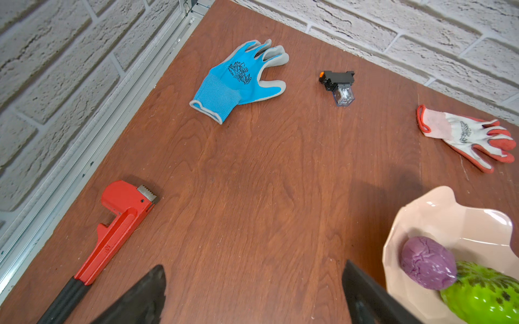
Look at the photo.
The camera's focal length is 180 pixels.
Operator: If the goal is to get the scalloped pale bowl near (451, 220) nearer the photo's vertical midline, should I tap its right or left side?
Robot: Right
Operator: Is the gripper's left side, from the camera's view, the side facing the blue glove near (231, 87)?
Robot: Yes
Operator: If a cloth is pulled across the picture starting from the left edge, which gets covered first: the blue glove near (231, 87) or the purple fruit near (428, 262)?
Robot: The blue glove
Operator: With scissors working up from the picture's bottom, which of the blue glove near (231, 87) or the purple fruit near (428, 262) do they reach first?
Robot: The purple fruit
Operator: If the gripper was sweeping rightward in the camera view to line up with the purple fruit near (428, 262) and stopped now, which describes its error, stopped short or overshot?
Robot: Stopped short
